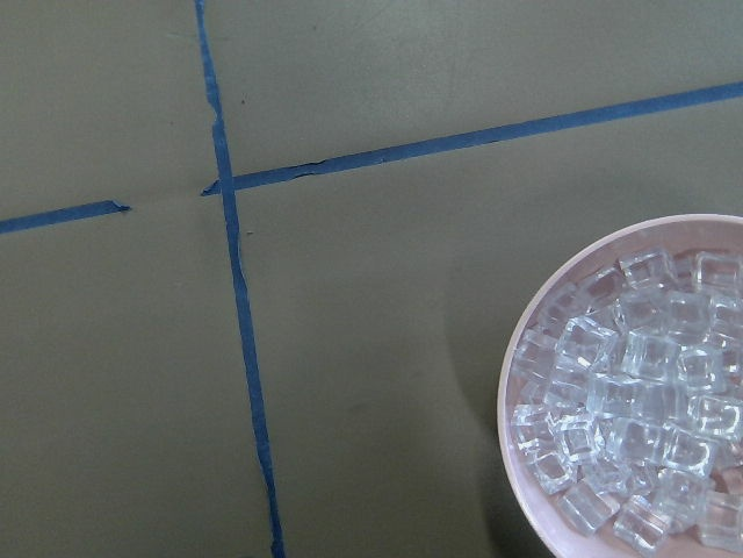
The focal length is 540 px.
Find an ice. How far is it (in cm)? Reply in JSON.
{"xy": [586, 510], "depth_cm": 30.9}
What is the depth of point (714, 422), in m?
0.301
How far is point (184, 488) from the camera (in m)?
0.380
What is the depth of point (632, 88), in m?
0.368
